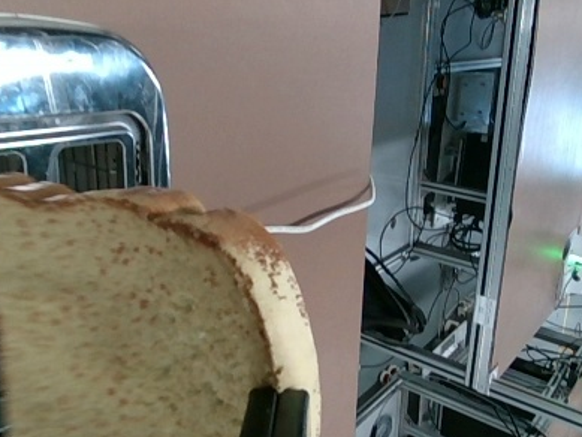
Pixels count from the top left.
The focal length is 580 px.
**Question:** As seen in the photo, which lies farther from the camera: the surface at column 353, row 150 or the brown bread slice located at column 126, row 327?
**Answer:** the surface at column 353, row 150

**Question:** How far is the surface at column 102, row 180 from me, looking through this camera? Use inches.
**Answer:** 12.0 inches

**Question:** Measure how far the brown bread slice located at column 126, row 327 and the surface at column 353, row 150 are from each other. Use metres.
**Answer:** 0.618 metres

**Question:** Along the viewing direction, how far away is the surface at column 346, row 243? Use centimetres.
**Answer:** 81.3 centimetres

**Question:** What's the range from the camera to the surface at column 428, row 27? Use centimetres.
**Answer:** 214.8 centimetres

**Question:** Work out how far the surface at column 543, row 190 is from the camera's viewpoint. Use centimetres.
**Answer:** 151.0 centimetres

